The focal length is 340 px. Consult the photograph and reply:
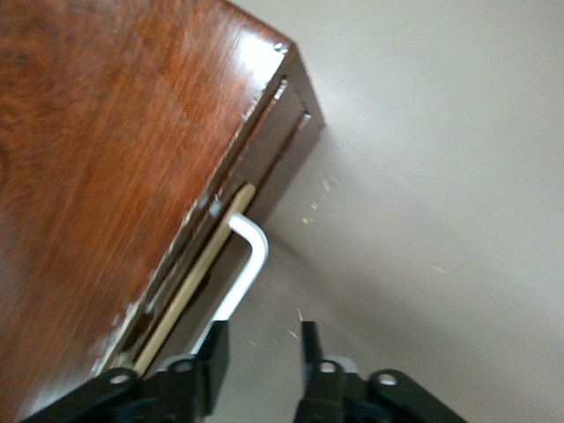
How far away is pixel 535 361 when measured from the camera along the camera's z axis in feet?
1.090

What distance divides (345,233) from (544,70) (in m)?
0.230

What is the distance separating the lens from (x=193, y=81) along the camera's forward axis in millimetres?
147

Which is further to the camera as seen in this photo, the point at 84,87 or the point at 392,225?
the point at 392,225

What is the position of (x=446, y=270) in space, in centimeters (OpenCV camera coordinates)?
(16.1, 5.4, 33.8)

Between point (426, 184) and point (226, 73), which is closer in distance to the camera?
point (226, 73)

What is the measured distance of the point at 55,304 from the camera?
0.171 m

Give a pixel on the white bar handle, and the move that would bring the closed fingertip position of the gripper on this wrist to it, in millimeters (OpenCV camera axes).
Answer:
[250,271], offset (-10, -28, 41)

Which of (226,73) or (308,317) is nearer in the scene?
(226,73)

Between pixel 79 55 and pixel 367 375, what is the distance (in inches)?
14.52

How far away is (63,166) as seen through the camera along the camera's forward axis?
16.2cm

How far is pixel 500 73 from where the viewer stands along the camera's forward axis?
310 mm

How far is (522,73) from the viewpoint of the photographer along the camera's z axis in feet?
1.007

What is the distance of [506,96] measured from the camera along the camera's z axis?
311 millimetres

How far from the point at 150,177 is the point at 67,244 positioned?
5.7 cm

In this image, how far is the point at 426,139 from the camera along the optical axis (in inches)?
12.90

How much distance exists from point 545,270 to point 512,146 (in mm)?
122

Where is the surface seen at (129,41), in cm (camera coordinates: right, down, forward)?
(-6.8, -7.7, 15.0)
